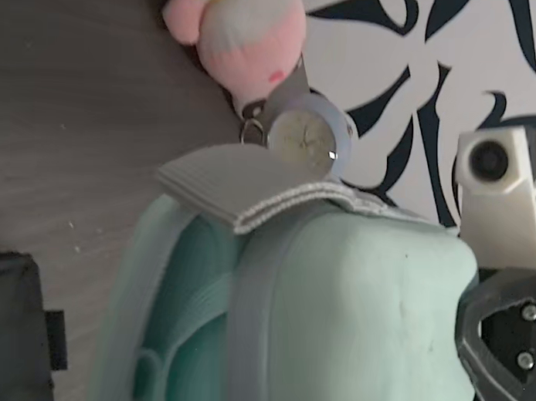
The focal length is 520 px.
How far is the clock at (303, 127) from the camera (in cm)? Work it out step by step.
Actual size ≈ 9.3 cm
Edges: (266, 109), (350, 151)
Apparent size = sqrt((350 - 266)^2 + (151 - 109)^2) = 94 px
Distance from the camera = focal length * actual size / apparent size = 520 * 9.3 / 94 = 51.4 cm
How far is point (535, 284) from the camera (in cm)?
23.5
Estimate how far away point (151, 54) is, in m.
0.41
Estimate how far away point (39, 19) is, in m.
0.32
